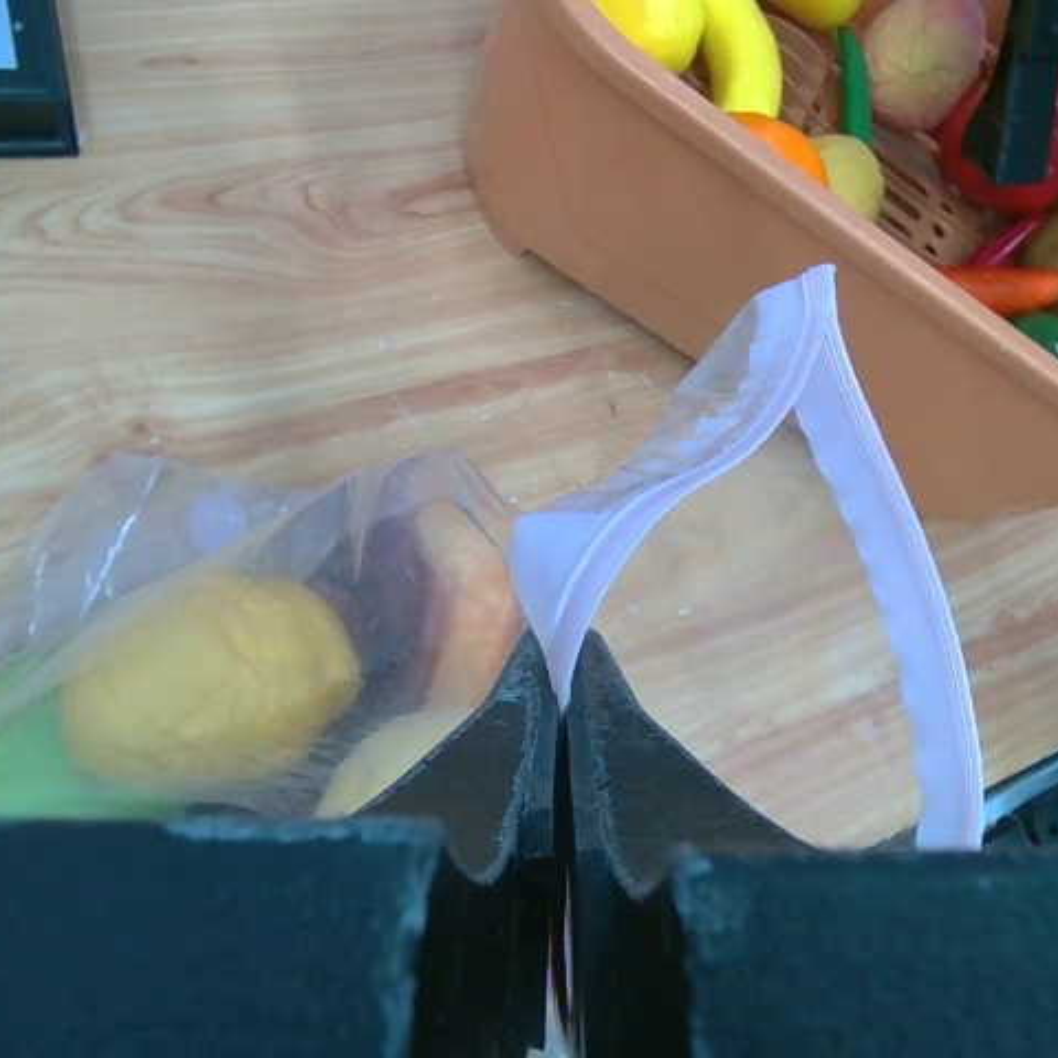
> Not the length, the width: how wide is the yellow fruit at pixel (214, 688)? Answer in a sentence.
The yellow fruit at pixel (214, 688) is approximately 0.085 m in width.
